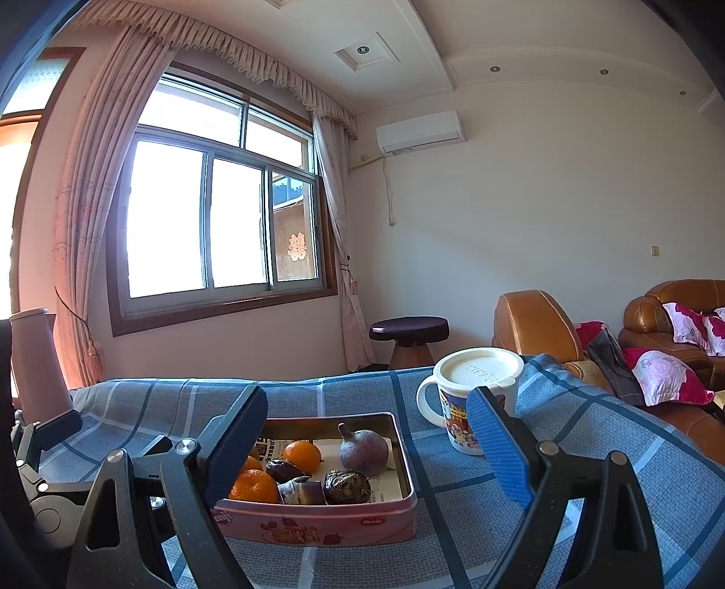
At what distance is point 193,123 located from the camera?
121.2 centimetres

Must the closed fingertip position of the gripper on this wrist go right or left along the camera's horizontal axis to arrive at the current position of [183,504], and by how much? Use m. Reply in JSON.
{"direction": "left", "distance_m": 0.048}

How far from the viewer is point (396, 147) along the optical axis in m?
2.248

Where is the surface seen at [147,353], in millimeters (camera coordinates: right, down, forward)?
(-1018, 192, 996)

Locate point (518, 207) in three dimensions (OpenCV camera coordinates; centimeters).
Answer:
(128.7, -87.9, 196.3)

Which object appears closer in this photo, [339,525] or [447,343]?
[339,525]

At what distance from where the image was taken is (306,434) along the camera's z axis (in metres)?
0.306

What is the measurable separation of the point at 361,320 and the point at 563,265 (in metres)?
1.855

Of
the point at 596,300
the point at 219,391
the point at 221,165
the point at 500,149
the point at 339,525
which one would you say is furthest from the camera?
the point at 500,149

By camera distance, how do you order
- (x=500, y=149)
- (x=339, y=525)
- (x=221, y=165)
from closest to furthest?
1. (x=339, y=525)
2. (x=221, y=165)
3. (x=500, y=149)

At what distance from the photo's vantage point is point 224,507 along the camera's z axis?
15.4cm

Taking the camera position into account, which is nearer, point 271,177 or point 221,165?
point 221,165

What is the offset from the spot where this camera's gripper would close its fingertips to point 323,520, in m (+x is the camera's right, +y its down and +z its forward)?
(-0.030, 0.111, 0.025)

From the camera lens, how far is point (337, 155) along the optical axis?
2.275 meters

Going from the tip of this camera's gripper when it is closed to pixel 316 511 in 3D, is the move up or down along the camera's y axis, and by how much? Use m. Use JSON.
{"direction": "down", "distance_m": 0.102}

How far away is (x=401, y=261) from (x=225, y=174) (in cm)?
165.0

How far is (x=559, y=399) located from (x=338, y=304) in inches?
89.37

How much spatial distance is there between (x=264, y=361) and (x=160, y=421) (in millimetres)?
1414

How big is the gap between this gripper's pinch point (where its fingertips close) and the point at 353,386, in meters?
0.253

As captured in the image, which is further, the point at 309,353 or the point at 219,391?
the point at 309,353

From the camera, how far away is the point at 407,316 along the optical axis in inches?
99.74

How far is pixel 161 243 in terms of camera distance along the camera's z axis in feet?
3.756

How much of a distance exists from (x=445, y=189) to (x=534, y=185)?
0.808 m

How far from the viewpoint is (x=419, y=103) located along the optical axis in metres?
2.158

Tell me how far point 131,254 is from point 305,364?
4.702 ft

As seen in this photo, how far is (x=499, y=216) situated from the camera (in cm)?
205.4

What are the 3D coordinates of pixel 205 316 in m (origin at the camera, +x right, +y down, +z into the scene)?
(-0.850, 0.021, 1.311)
